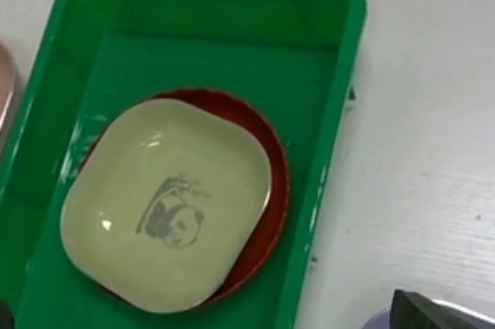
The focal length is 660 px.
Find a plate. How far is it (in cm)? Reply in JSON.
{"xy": [166, 199], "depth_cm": 49.6}
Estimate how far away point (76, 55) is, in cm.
53.9
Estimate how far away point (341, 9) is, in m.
0.458
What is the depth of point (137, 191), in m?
0.503
